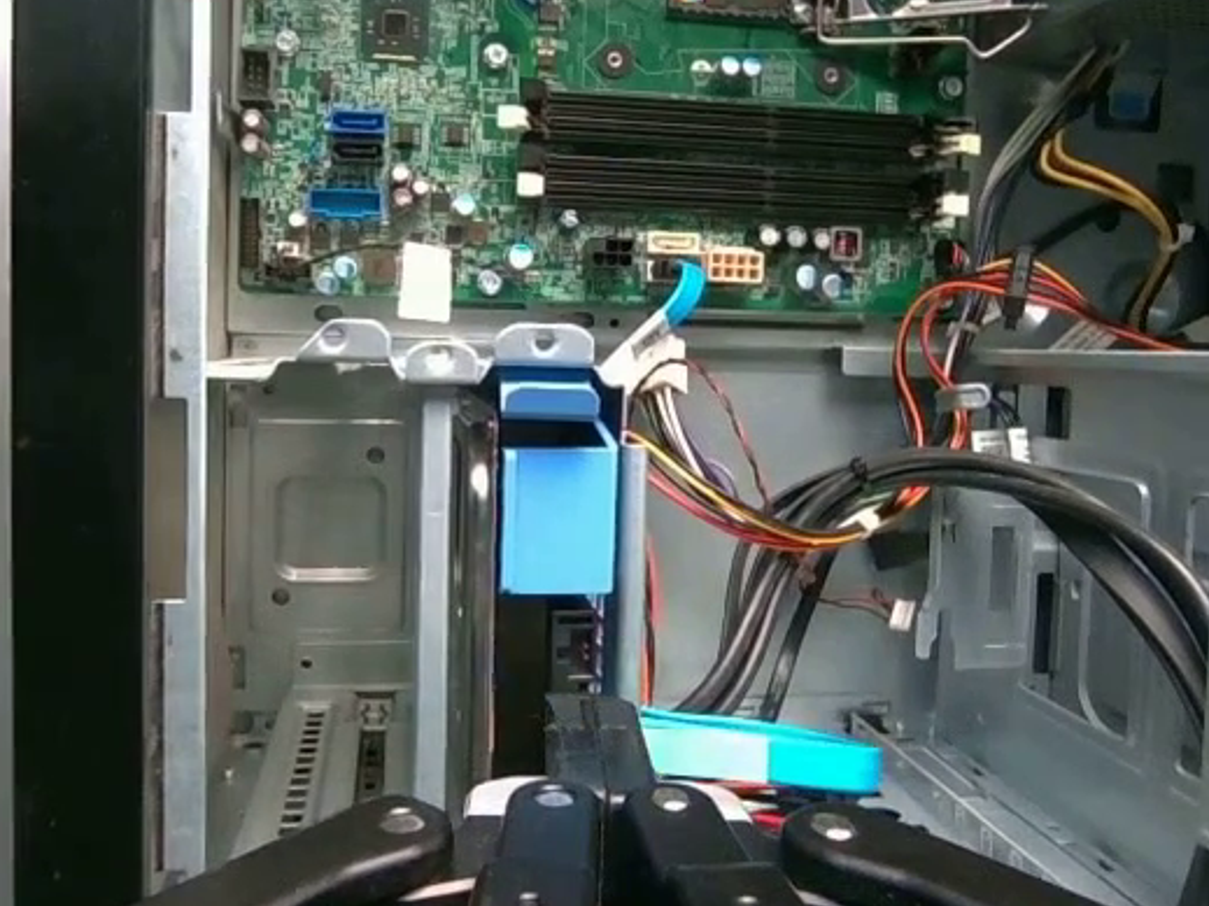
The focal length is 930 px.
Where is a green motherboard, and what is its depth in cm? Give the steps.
Position in the image: (532, 59)
Opposite edges: (242, 50), (963, 69)
Apparent size = √((963 − 242)² + (69 − 50)²) = 721 px
Real size ≈ 24.3 cm
Distance from the camera = focal length × real size ÷ apparent size = 930 × 24.3 ÷ 721 = 31.3 cm
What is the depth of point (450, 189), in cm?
29.9
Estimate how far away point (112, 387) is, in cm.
13.7
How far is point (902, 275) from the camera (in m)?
0.323
